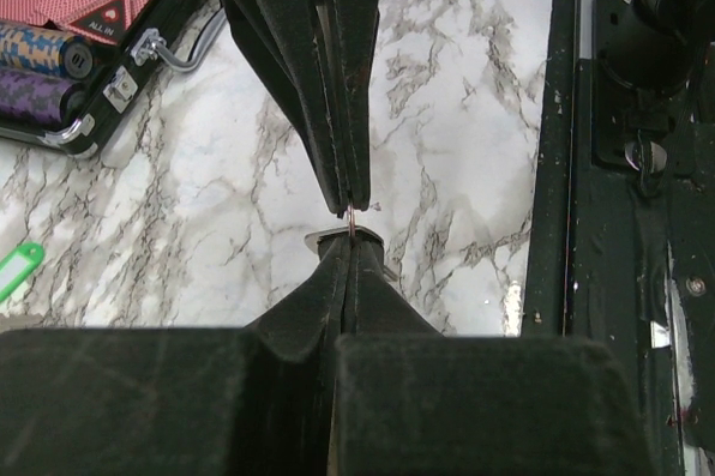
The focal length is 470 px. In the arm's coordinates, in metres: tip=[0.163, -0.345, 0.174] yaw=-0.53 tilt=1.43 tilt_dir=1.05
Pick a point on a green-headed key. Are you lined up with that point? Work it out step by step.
Green-headed key: pixel (12, 271)
Going straight down, the gripper lands at: (373, 362)
Error right in the picture: about -0.244 m
Error up in the picture: about 0.058 m
Picture right, in the arm's axes = (cos(yaw), sin(yaw)) = (cos(-0.53), sin(-0.53)) = (0.863, -0.506)
Picture up, in the arm's axes = (-sin(yaw), cos(yaw)) = (0.506, 0.863)
Move = error right * picture right + error up * picture up = -0.244 * (0.863, -0.506) + 0.058 * (0.506, 0.863) = (-0.181, 0.174) m
Target = tip + move = (0.163, -0.345) + (-0.181, 0.174) = (-0.018, -0.171) m
Distance to move = sqrt((-0.181)^2 + 0.174^2) = 0.251 m
Lined up (within 0.02 m)? 0.251 >= 0.02, so no
